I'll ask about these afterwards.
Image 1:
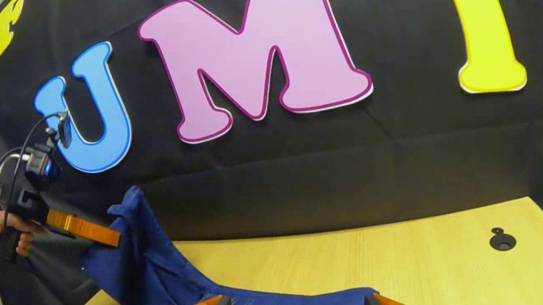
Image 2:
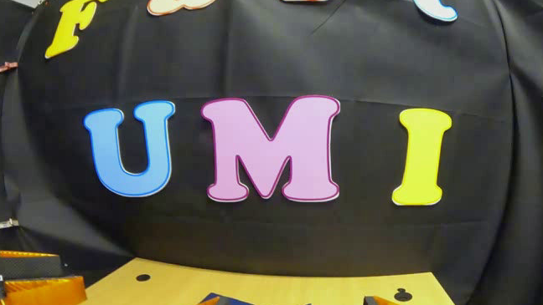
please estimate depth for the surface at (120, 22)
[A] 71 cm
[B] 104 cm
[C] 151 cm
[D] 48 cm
A

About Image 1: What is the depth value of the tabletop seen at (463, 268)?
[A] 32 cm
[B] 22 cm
A

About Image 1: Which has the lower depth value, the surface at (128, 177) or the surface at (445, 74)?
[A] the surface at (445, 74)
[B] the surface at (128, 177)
A

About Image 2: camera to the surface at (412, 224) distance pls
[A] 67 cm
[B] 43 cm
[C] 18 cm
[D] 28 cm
A

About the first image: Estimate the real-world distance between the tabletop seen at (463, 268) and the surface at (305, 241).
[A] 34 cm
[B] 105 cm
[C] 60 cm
A

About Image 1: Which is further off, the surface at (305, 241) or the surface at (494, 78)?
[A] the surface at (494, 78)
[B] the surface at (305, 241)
B

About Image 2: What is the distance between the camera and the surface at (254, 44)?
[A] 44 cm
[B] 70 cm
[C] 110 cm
B

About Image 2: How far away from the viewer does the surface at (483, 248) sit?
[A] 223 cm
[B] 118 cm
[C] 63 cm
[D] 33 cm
C

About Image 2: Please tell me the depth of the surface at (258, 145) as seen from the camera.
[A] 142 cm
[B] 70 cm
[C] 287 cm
B

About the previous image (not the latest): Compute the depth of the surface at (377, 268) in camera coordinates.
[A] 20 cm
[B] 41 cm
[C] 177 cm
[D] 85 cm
B

